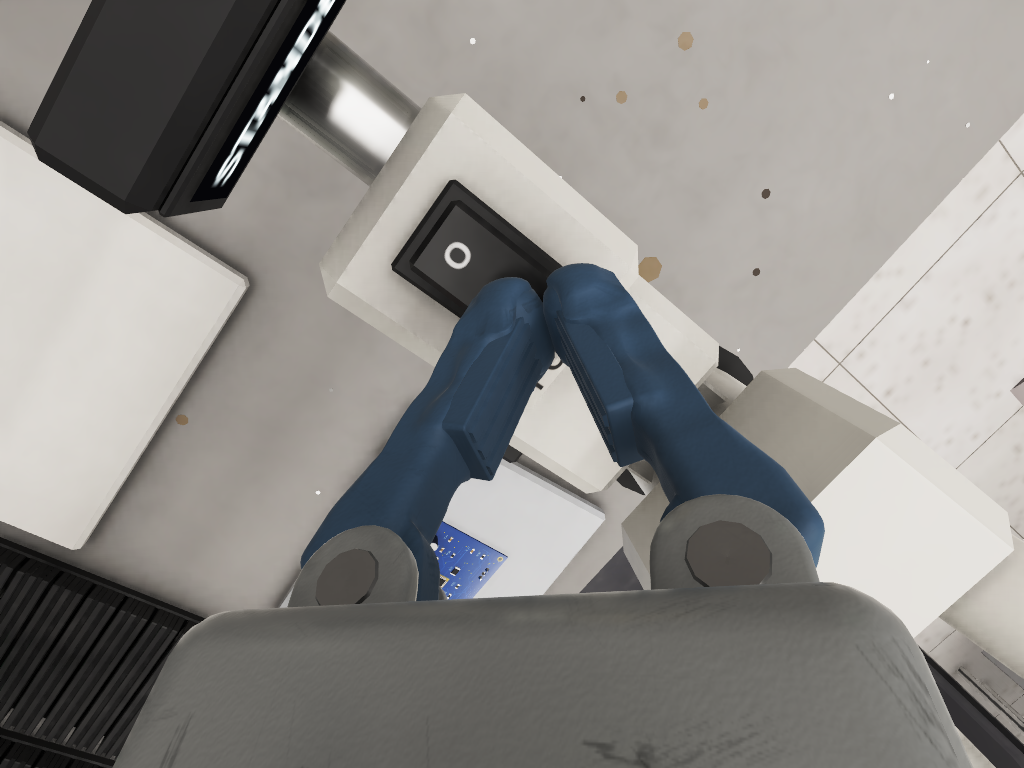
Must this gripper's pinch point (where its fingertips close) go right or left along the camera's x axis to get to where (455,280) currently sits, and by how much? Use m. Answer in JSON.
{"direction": "left", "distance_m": 0.022}

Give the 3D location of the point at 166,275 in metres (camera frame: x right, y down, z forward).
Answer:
(-0.226, -0.071, 0.349)

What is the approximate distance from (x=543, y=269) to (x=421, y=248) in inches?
1.15

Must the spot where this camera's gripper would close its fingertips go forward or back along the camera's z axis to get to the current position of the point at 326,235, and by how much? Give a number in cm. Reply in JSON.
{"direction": "forward", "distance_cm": 24.8}

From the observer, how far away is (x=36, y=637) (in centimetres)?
42.3

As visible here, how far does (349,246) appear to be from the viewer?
0.429 ft

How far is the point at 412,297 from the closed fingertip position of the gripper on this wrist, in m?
0.04

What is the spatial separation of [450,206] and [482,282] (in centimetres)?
1.9

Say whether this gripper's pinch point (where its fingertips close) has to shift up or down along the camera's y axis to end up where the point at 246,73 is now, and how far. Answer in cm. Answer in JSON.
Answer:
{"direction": "up", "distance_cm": 3.5}

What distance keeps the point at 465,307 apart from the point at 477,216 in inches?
0.84

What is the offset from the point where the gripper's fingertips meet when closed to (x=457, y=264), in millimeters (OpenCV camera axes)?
(-21, -11, 4)

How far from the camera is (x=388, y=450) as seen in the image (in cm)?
9.3

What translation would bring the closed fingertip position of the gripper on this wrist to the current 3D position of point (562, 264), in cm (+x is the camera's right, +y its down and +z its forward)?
(0.4, -1.4, 1.6)

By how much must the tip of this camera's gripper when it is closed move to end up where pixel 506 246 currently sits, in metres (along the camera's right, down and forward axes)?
(-0.010, -0.015, 0.004)

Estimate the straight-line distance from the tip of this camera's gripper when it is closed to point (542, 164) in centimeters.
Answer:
4.0

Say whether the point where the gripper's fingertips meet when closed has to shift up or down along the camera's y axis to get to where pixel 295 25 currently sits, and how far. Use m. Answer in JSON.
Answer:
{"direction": "up", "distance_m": 0.045}

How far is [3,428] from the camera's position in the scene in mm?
369

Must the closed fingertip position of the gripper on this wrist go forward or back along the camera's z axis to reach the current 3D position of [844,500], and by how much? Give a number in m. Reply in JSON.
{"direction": "forward", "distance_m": 0.031}

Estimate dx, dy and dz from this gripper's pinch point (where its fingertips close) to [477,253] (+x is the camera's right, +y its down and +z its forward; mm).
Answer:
(-17, -14, 4)

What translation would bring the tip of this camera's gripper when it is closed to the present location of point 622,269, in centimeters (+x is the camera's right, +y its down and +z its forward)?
(2.0, -1.3, 1.9)
